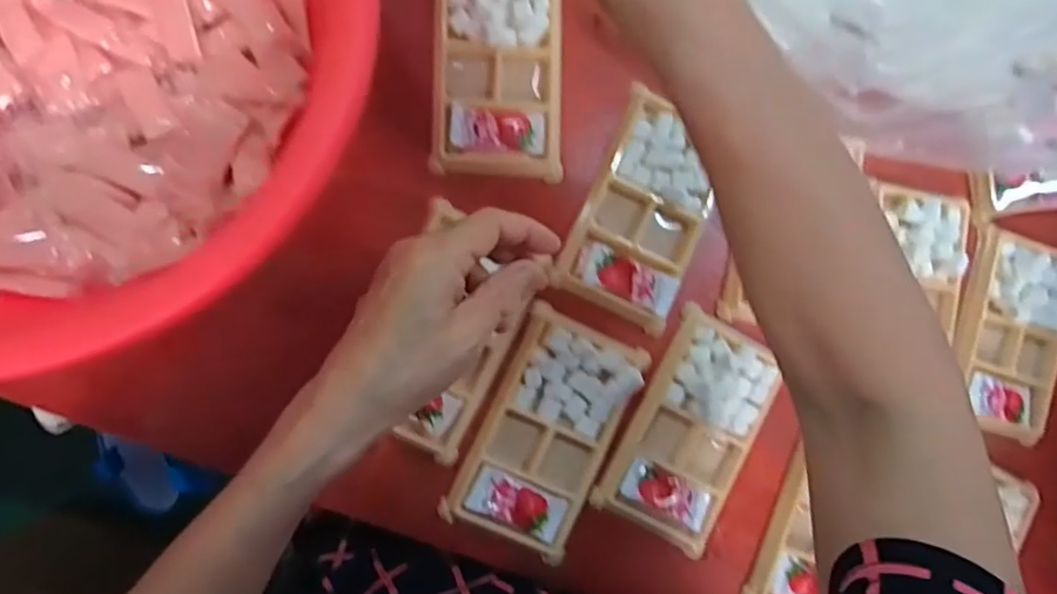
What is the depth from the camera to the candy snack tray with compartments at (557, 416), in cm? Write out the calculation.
Edge pixels: (593, 329), (497, 534)
Actual size parallel to the image plane: about 13.7 cm
Size in pixels = sqrt((593 - 497)^2 + (534 - 329)^2) = 226 px
Focal length: about 680 px
Distance = focal length * actual size / size in pixels = 680 * 13.7 / 226 = 41.2 cm
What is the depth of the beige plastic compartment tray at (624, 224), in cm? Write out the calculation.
Edge pixels: (670, 103), (587, 300)
Actual size parallel to the image plane: about 13.3 cm
Size in pixels = sqrt((670 - 587)^2 + (300 - 103)^2) = 214 px
Distance = focal length * actual size / size in pixels = 680 * 13.3 / 214 = 42.3 cm
